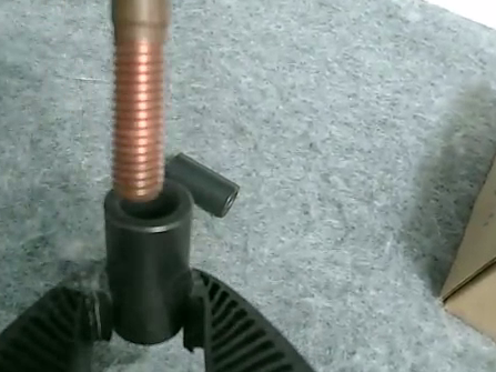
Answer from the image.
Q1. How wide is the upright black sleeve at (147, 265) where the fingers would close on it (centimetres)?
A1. It measures about 2 cm.

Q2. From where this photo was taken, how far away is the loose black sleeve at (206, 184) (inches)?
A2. About 9 in from the camera.

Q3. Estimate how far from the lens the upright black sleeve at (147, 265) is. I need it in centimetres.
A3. Maybe 10 cm.

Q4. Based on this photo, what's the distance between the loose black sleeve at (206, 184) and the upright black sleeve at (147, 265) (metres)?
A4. 0.13 m or so.

